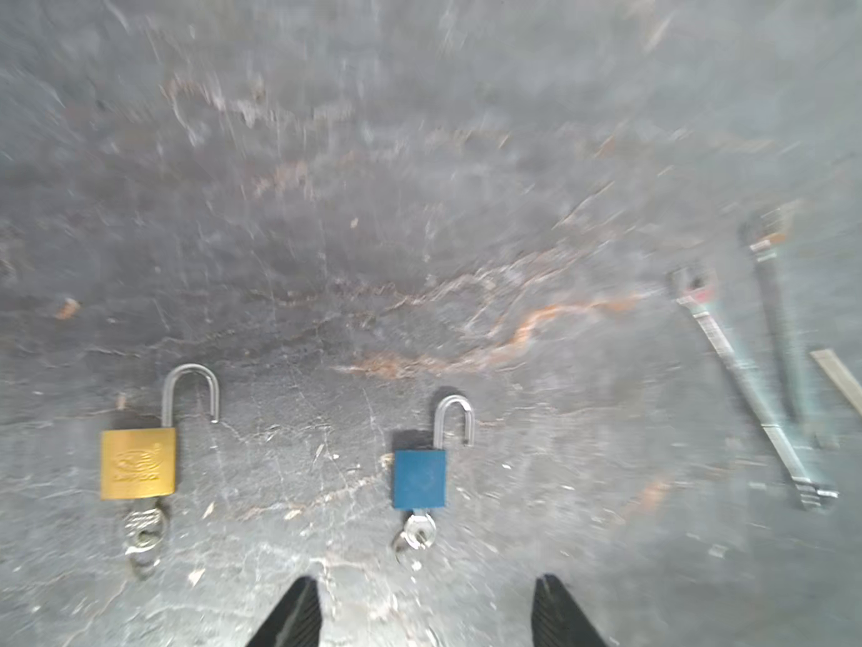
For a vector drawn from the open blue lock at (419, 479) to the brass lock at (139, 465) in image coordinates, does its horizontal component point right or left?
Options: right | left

left

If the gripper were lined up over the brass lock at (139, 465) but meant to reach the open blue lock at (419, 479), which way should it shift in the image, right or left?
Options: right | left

right

